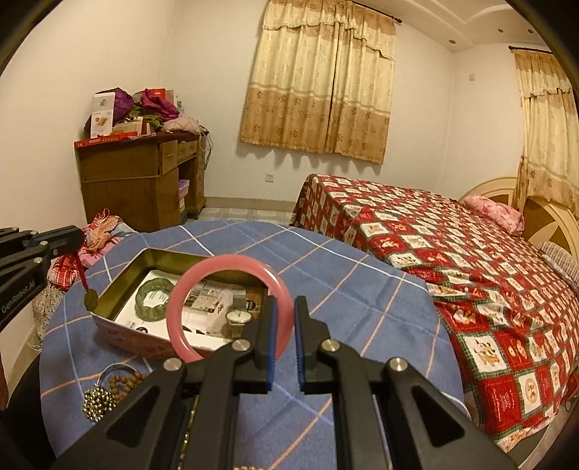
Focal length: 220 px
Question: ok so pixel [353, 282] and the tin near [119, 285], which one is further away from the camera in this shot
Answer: pixel [353, 282]

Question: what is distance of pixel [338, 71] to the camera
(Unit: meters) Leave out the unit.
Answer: 1.62

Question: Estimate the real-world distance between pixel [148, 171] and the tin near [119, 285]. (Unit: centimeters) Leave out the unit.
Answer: 95

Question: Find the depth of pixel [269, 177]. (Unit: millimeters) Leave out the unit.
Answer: 2204

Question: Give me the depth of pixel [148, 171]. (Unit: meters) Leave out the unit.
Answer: 0.93

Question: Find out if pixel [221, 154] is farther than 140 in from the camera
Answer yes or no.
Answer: no

